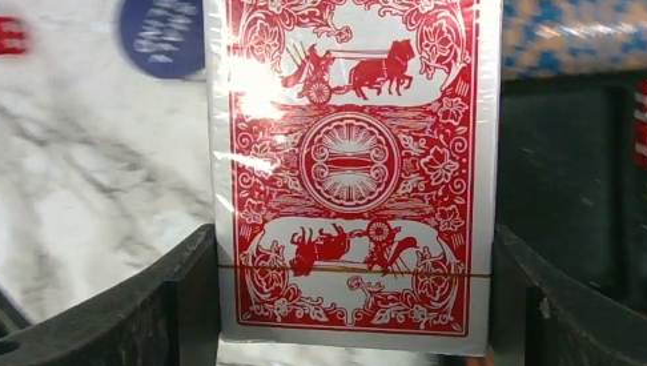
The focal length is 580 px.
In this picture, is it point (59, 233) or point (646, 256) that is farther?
point (59, 233)

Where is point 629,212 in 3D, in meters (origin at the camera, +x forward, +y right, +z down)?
(0.246, 0.137, 0.013)

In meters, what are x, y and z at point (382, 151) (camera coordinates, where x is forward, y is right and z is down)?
(0.125, 0.013, -0.007)

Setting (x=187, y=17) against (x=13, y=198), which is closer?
(x=187, y=17)

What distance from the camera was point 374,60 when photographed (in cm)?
12.2

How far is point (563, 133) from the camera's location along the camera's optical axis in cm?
25.2

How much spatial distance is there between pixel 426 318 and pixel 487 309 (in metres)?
0.014

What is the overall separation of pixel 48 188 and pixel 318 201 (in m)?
0.219

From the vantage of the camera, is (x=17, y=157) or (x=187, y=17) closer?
(x=187, y=17)

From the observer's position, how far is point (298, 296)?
0.134 metres

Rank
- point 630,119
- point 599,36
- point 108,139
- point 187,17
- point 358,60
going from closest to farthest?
point 358,60 < point 599,36 < point 630,119 < point 187,17 < point 108,139

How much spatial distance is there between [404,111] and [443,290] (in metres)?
0.041

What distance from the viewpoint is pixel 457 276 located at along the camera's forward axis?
12.6cm

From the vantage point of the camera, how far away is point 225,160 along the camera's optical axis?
13.1cm

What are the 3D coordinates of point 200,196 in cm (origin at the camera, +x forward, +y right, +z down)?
(29.0, -5.9, 0.6)

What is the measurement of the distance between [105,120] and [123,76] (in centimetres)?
2.3

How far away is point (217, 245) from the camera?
13.5cm

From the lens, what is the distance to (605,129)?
24.9 centimetres

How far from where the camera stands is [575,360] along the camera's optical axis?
2.97 inches

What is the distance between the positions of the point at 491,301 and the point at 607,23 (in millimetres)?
135

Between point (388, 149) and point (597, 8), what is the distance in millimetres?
134

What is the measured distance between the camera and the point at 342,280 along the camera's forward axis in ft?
0.430

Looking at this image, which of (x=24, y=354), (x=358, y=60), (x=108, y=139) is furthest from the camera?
(x=108, y=139)
